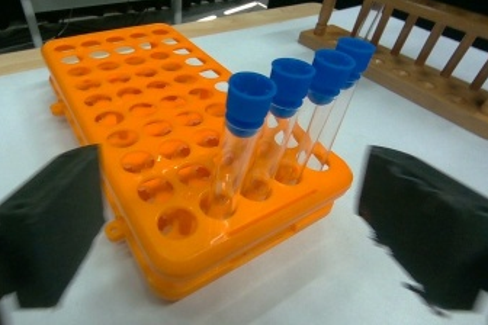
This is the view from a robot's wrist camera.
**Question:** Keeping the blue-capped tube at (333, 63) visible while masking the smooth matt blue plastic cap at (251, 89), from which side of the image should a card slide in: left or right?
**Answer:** left

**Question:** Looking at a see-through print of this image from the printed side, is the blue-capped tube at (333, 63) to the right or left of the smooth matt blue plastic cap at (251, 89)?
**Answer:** right

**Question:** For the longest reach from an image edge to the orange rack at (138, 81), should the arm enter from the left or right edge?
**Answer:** right

